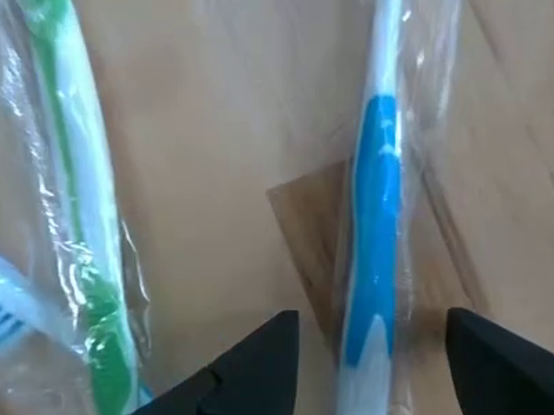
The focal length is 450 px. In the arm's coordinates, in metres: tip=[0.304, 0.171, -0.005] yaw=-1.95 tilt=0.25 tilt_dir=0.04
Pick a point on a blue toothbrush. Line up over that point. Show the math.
Blue toothbrush: at (376, 192)
Where the gripper would land: (381, 323)
Error right in the image ≈ -0.002 m
Error up in the image ≈ 0.032 m
Image right, in the arm's axes = (cos(yaw), sin(yaw)) = (cos(-1.95), sin(-1.95)) = (-0.370, -0.929)
Image up, in the arm's axes = (-sin(yaw), cos(yaw)) = (0.929, -0.370)
Move = error right * image right + error up * image up = -0.002 * (-0.370, -0.929) + 0.032 * (0.929, -0.370) = (0.030, -0.010) m
Target = tip + move = (0.304, 0.171) + (0.030, -0.010) = (0.334, 0.161) m
Distance to move = sqrt(0.030^2 + (-0.010)^2) = 0.032 m
Already lined up (within 0.02 m)? 0.032 >= 0.02, so no
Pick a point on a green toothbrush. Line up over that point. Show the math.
Green toothbrush: at (75, 123)
Where the gripper would land: (381, 323)
Error right in the image ≈ -0.073 m
Error up in the image ≈ 0.048 m
Image right, in the arm's axes = (cos(yaw), sin(yaw)) = (cos(-1.95), sin(-1.95)) = (-0.370, -0.929)
Image up, in the arm's axes = (-sin(yaw), cos(yaw)) = (0.929, -0.370)
Move = error right * image right + error up * image up = -0.073 * (-0.370, -0.929) + 0.048 * (0.929, -0.370) = (0.072, 0.050) m
Target = tip + move = (0.304, 0.171) + (0.072, 0.050) = (0.376, 0.221) m
Distance to move = sqrt(0.072^2 + 0.050^2) = 0.088 m
Already lined up (within 0.02 m)? 0.088 >= 0.02, so no
